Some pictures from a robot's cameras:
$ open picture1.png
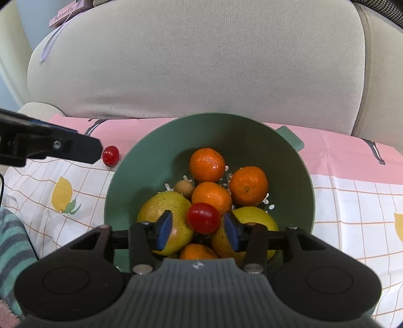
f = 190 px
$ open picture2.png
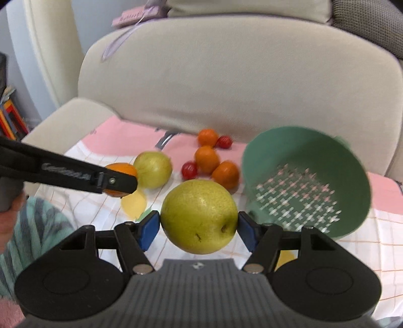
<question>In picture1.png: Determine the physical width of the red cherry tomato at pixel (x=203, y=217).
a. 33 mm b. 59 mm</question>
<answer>a. 33 mm</answer>
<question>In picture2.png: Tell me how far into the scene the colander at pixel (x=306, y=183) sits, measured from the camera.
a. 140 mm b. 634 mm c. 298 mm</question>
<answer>c. 298 mm</answer>
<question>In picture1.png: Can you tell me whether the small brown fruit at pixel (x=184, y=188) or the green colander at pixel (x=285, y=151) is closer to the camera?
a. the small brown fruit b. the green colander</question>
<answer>b. the green colander</answer>
